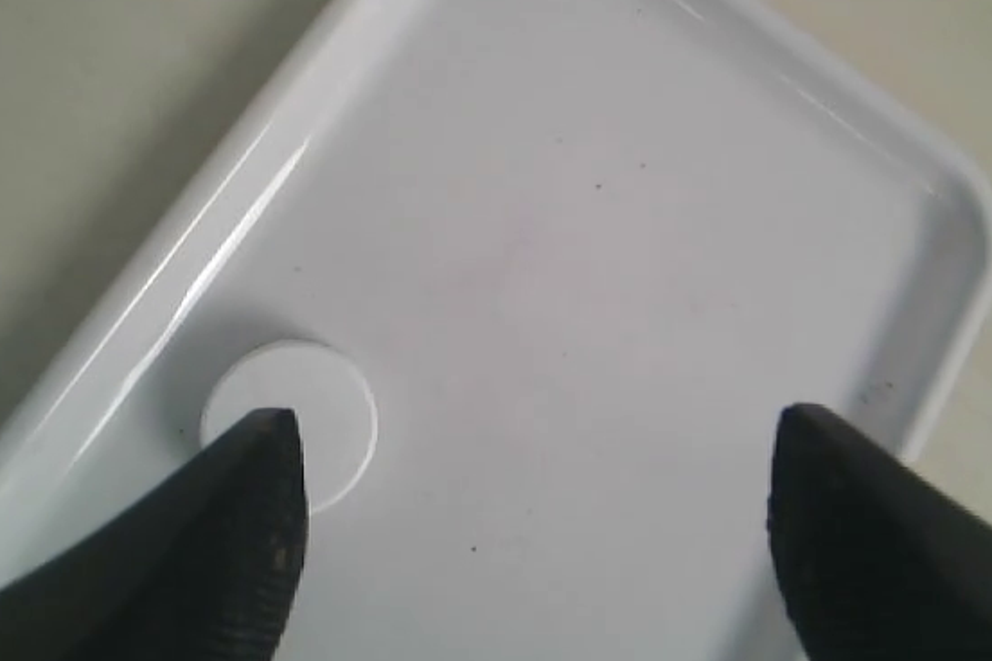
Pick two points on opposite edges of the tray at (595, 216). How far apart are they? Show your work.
Actual size ≈ 18.6 cm
Edge pixels: (198, 178), (781, 615)
Size in pixels = sqrt((781 - 198)^2 + (615 - 178)^2) = 729 px
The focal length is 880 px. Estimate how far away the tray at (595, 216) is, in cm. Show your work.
Depth = focal length * actual size / size in pixels = 880 * 18.6 / 729 = 22.5 cm
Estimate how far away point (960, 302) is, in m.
0.260
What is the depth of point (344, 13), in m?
0.223
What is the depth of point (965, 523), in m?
0.087
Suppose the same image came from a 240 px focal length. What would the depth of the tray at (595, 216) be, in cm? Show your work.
Depth = focal length * actual size / size in pixels = 240 * 18.6 / 729 = 6.1 cm
